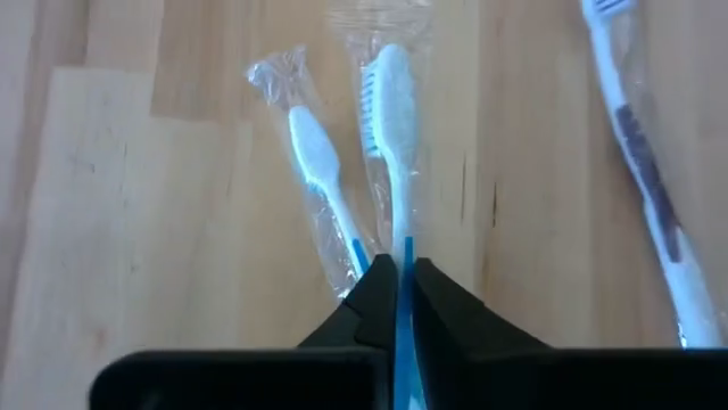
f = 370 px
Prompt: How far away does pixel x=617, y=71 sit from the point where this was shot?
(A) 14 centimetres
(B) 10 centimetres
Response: A

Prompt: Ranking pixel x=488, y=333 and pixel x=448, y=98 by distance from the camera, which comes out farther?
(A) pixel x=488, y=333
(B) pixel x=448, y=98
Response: B

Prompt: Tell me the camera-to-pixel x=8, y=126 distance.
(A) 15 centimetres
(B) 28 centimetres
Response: A

